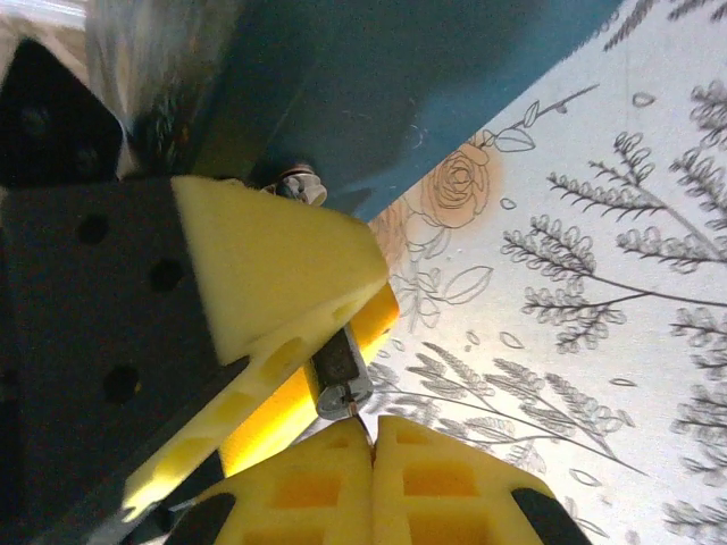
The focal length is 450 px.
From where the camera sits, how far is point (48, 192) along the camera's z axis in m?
0.079

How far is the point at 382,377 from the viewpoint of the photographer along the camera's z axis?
0.169 metres

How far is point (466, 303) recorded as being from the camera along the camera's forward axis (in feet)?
0.434

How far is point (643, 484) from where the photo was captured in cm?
9.7

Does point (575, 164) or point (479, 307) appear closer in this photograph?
point (575, 164)

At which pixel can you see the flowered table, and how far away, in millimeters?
(636, 284), 94 millimeters

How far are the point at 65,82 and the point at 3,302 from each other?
78 mm

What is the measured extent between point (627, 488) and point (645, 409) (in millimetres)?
20

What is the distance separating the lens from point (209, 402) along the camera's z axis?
0.222 feet

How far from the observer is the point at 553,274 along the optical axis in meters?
0.109

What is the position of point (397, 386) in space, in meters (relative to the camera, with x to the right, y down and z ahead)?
(0.011, 0.042, 0.162)

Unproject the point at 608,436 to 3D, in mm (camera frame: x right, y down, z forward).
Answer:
(56, 38, 102)

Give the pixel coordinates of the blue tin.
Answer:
(453, 80)

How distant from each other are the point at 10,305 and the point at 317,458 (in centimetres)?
5.9

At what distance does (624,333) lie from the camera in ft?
0.319

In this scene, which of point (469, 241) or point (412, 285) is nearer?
point (469, 241)

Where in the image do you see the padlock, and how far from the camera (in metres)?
(339, 370), 0.087 metres

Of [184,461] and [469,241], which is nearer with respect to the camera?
[184,461]

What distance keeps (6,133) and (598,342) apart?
0.494 feet

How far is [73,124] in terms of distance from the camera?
0.419ft
